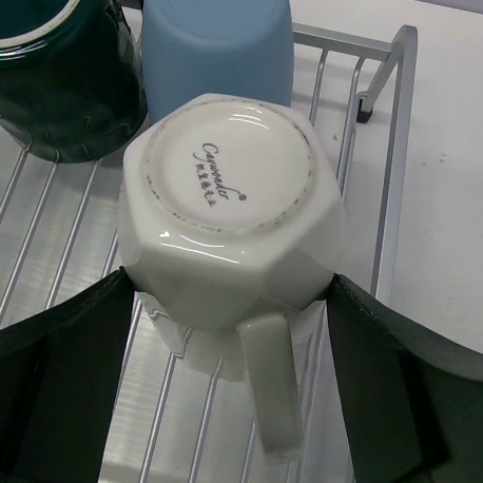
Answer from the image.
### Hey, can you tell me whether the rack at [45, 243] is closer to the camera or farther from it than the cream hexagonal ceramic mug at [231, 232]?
Farther

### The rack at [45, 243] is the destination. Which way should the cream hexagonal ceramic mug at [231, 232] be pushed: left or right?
Left

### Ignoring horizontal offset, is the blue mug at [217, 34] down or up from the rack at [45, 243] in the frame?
Up

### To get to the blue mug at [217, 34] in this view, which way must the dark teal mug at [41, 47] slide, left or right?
Right

